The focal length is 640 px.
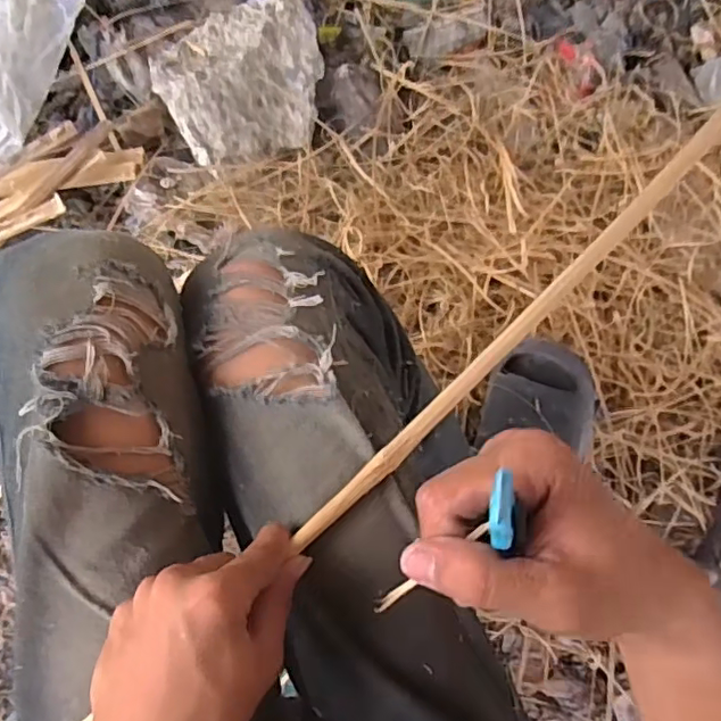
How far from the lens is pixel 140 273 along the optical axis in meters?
0.36

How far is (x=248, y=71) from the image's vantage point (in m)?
0.86

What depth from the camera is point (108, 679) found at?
29.1 cm

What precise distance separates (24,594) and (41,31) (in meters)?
0.79

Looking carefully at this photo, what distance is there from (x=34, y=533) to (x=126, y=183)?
68.4cm

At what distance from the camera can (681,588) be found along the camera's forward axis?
0.880 ft

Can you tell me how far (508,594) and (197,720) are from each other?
0.503 feet

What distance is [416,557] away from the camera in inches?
9.94

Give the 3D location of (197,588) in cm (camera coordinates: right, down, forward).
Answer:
(-7.7, 10.7, 28.6)

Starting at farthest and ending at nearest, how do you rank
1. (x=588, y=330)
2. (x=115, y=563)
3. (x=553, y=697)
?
(x=588, y=330), (x=553, y=697), (x=115, y=563)

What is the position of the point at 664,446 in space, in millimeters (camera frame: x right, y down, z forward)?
(361, 108, 807)

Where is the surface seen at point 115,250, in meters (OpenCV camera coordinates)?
(-0.138, -0.060, 0.356)

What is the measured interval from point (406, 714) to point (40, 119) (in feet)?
3.00

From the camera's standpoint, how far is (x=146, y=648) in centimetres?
28.4

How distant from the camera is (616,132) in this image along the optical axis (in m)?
0.94

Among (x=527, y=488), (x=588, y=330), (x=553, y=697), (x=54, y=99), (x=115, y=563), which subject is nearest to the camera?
(x=527, y=488)

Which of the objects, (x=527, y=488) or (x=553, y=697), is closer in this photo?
(x=527, y=488)

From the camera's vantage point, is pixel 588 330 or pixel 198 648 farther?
pixel 588 330

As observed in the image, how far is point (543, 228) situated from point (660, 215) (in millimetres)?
176

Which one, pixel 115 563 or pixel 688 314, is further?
pixel 688 314

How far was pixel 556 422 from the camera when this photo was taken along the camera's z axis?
29.06 inches

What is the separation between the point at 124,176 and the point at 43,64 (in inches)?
6.64

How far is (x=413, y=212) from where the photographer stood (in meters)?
0.87
